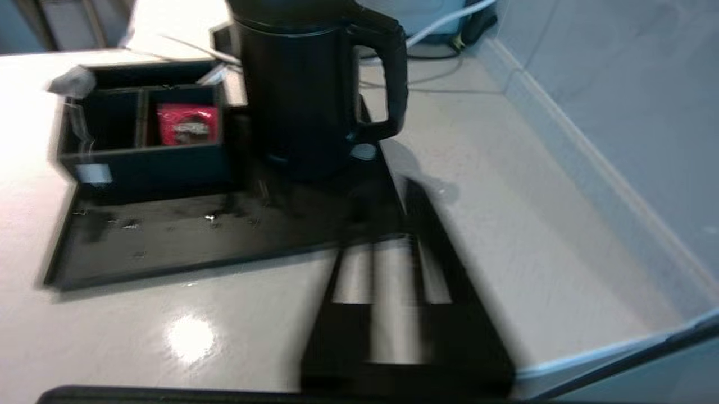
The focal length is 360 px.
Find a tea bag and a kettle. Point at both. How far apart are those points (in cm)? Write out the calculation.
Tea bag: pixel (70, 85), depth ~ 37.9 cm
Kettle: pixel (297, 95), depth ~ 34.4 cm
Difference in the image plane ~ 24.8 cm
Depth difference = 37.9 - 34.4 = 3.5 cm
Distance = sqrt(difference in the image plane**2 + depth difference**2) = sqrt(24.8**2 + 3.5**2) = 25.0 cm
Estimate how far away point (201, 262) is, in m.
0.358
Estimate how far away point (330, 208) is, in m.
0.407
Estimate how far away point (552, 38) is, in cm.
51.0
